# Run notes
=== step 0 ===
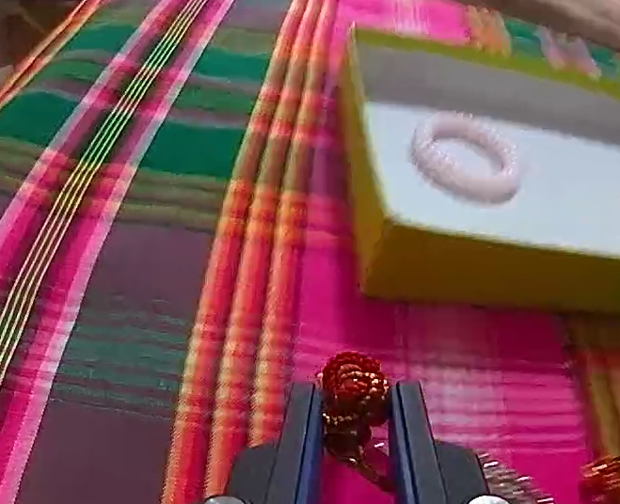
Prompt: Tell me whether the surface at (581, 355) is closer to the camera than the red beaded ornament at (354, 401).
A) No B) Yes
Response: A

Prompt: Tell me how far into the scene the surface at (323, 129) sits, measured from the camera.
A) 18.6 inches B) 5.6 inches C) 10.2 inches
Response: C

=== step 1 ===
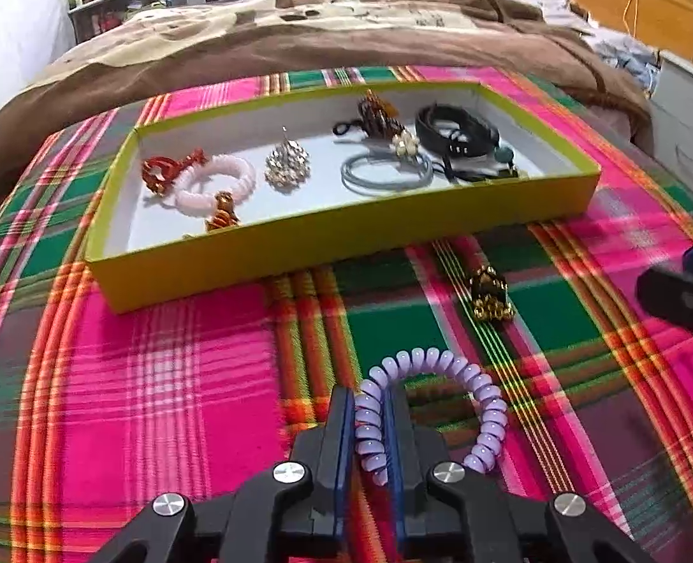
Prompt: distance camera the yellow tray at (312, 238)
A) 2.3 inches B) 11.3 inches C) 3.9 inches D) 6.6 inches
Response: D

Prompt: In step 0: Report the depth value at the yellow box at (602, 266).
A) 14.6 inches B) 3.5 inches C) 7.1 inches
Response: C

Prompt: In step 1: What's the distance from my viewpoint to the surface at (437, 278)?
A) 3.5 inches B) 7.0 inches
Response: B

